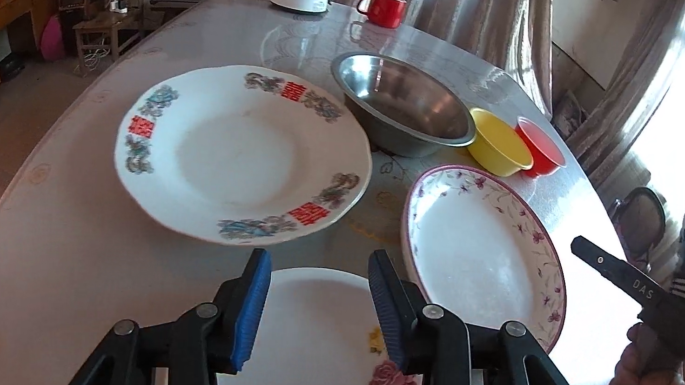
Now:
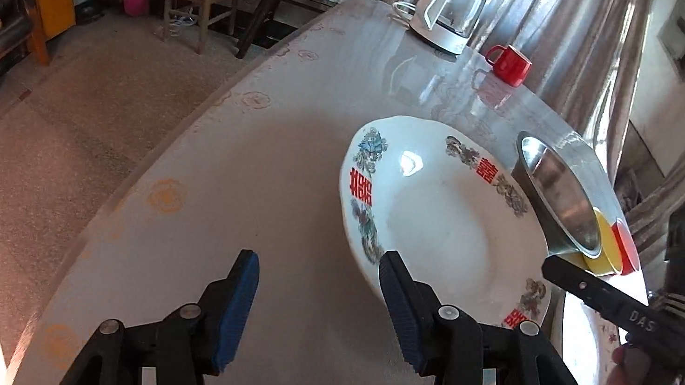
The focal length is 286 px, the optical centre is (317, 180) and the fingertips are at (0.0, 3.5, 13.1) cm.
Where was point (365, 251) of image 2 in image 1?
[124, 164]
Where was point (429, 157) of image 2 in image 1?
[227, 95]
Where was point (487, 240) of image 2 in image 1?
[296, 152]
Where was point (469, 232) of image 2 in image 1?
[273, 148]
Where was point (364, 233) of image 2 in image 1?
[132, 155]
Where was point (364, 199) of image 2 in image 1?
[141, 134]
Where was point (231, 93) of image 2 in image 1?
[85, 97]
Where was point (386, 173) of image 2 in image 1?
[175, 115]
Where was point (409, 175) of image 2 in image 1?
[204, 113]
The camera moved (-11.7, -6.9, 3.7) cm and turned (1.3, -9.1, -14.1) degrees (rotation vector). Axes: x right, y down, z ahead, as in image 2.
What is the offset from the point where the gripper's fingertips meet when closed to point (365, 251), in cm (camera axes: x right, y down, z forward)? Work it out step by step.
Same point in image 1: (124, 164)
Lens distortion: too large to triangulate
Depth: about 13.6 cm
Right of the camera = (x - centre x) * depth / focal length = (365 - 317) * 13.6 / 286 = 2.3 cm
Down from the camera = (y - centre y) * depth / focal length = (251 - 180) * 13.6 / 286 = 3.4 cm
Offset = (right, down, depth) - fingertips = (2.3, 3.4, 13.6) - (0.0, 3.5, 13.1) = (2.3, -0.1, 0.5) cm
Would closing now pinch that exact spot? maybe
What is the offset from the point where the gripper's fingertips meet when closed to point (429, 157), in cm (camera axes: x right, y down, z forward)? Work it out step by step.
Same point in image 1: (227, 95)
Lens distortion: too large to triangulate
Depth: about 22.6 cm
Right of the camera: about 9.3 cm
Down from the camera: about -1.9 cm
Offset = (right, down, depth) - fingertips = (9.3, -1.9, 22.6) - (0.0, 3.5, 13.1) = (9.3, -5.4, 9.5) cm
Would closing now pinch that exact spot? no
